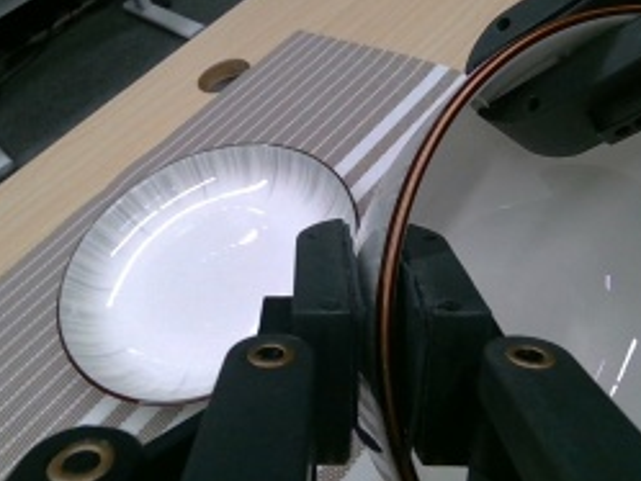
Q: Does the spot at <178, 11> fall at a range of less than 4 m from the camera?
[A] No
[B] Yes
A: [B] Yes
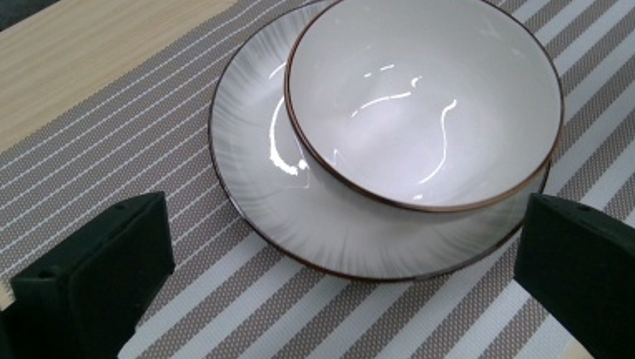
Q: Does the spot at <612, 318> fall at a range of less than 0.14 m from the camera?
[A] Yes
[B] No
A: [A] Yes
